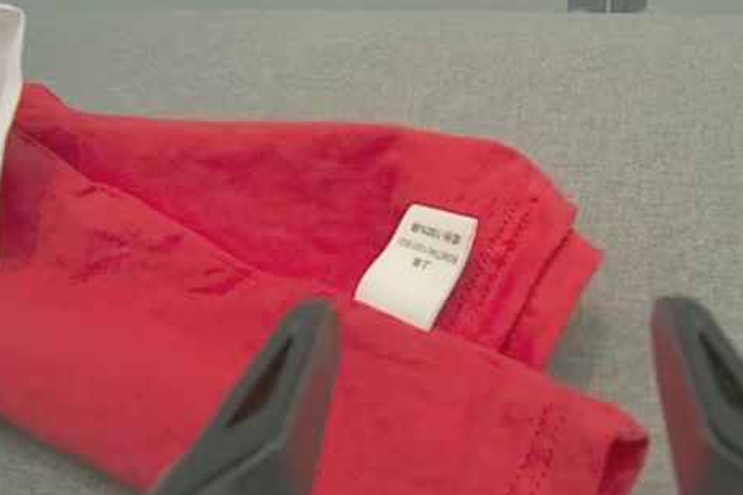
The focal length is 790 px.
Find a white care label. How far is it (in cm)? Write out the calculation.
Pixel: (411, 275)
Edges: (388, 245), (456, 281)
Span in pixels = √((456 − 388)² + (281 − 245)²) = 77 px
Actual span ≈ 2.2 cm
Distance = focal length × actual span / span in pixels = 790 × 2.2 / 77 = 22.6 cm
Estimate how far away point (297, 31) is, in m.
0.45
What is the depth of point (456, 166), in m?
0.23
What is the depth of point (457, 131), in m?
0.34
